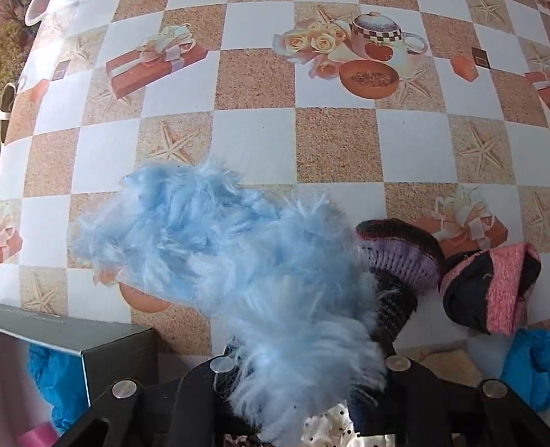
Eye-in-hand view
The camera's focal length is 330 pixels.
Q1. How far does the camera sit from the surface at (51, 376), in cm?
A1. around 17.9 cm

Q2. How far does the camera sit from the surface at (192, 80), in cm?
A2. around 25.6 cm

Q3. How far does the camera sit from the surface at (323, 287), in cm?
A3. around 8.5 cm

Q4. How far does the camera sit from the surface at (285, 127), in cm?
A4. around 24.6 cm

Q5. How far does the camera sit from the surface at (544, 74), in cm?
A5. around 24.7 cm

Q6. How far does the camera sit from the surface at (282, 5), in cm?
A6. around 26.5 cm

